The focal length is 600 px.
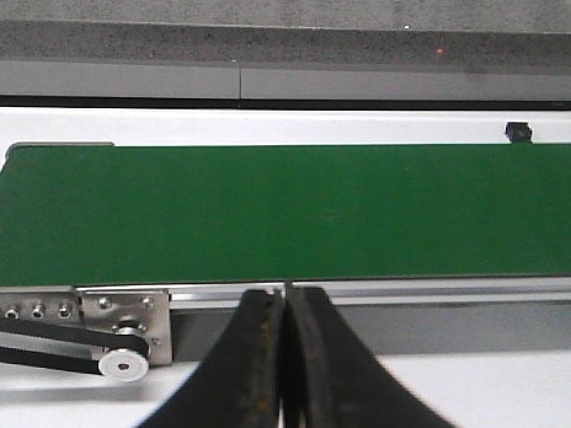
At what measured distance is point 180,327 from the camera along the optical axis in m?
0.409

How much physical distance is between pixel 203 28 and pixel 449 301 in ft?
1.208

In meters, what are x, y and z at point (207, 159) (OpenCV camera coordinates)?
(-0.059, -0.042, 0.456)

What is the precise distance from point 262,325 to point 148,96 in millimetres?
584

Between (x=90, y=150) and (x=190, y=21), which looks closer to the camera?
(x=90, y=150)

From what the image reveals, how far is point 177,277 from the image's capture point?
1.170ft

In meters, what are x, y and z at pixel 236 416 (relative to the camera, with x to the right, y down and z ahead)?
(-0.006, 0.024, 0.073)

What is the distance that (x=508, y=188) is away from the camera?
0.439 meters

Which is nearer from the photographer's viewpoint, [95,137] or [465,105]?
[95,137]

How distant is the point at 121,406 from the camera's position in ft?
1.205

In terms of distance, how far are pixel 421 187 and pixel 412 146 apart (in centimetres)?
5.4

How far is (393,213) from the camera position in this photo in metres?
0.412

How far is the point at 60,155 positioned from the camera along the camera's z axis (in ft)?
1.483

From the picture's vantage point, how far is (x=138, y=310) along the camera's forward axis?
357mm

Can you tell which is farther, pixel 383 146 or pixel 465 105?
pixel 465 105

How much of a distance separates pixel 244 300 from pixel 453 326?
34.5 cm

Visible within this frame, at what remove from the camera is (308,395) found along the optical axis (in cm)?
8.5

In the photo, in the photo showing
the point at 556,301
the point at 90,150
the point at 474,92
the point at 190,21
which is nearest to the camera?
the point at 556,301

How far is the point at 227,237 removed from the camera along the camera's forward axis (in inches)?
15.24

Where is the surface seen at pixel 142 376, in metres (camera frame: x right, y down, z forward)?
(-0.083, 0.094, 0.355)

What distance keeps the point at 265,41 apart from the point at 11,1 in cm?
26.4

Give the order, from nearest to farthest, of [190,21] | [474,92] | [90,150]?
[90,150] < [190,21] < [474,92]

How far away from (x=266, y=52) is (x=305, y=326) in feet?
1.779
